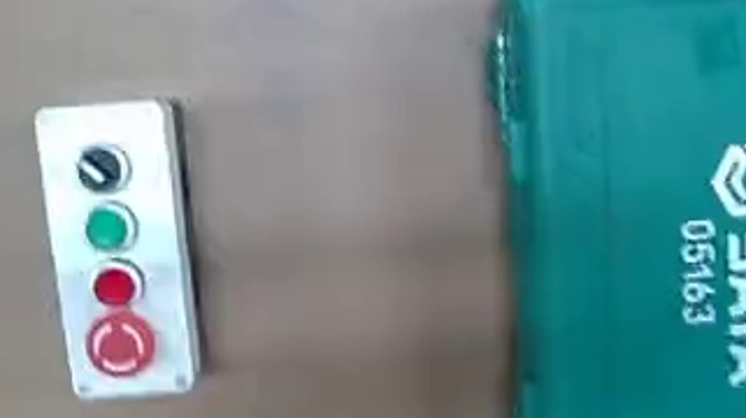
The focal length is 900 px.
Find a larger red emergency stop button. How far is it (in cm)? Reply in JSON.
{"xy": [117, 342], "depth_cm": 50.6}
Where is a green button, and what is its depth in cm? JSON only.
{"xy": [108, 231], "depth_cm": 50.1}
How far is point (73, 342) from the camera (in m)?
0.519
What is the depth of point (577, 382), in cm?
52.8
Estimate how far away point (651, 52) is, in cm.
49.3
